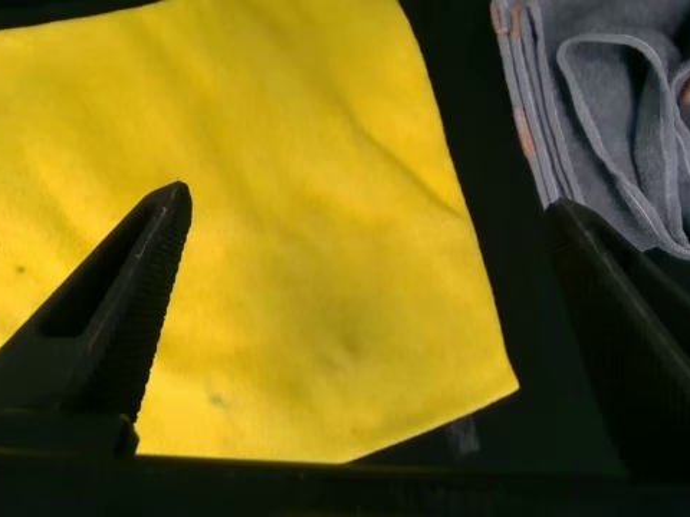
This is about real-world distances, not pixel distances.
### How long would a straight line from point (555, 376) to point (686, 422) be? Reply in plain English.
0.244 metres or so.

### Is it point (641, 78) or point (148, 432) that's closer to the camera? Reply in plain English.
point (148, 432)

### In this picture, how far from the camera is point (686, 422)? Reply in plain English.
Roughly 0.077 metres from the viewpoint.

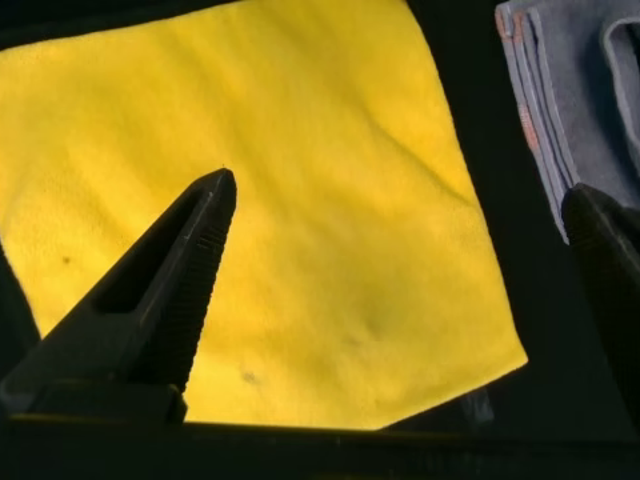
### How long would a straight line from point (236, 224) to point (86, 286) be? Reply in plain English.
0.089 metres or so.

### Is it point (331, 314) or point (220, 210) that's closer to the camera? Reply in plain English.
point (220, 210)

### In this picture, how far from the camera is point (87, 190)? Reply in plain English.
Roughly 0.248 metres from the viewpoint.

